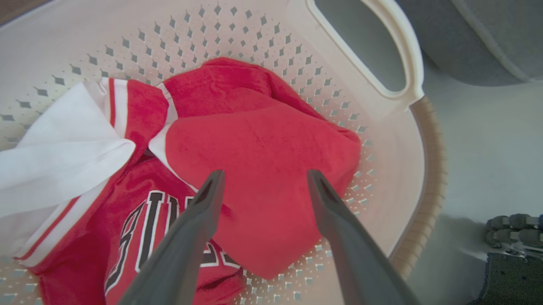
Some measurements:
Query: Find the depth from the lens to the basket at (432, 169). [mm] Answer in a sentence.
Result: Measured from the camera, the basket at (432, 169) is 117 mm away.
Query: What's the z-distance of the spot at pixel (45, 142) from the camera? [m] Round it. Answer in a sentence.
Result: In this image, the depth of the spot at pixel (45, 142) is roughly 0.12 m.
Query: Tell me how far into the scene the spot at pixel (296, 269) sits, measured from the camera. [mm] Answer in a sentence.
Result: Seen from the camera, the spot at pixel (296, 269) lies at a depth of 153 mm.
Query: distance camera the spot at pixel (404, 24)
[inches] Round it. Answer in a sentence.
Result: Along the camera's viewing axis, the spot at pixel (404, 24) is 4 in out.
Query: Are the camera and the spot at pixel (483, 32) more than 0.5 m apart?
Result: no
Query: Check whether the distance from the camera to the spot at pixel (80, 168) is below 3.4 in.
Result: no
